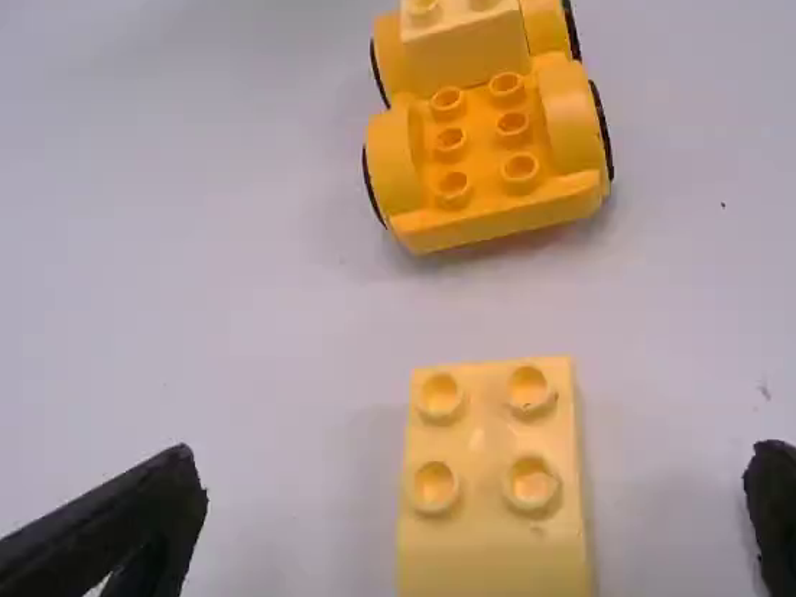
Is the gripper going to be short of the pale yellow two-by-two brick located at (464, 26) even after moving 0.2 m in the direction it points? no
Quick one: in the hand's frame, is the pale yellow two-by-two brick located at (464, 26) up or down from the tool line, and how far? up: 0.065 m
